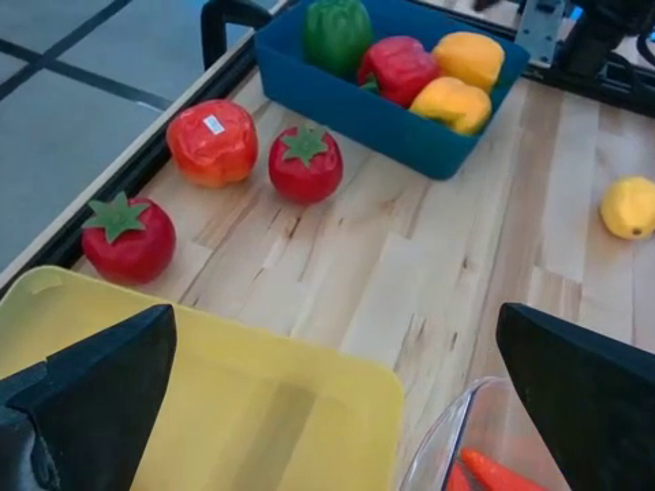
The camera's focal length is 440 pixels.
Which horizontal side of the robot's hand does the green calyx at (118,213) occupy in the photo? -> left
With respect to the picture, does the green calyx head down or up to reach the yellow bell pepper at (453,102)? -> up
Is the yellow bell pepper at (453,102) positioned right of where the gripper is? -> yes
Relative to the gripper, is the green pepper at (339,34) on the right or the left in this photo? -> right
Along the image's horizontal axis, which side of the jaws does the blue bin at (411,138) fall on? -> right
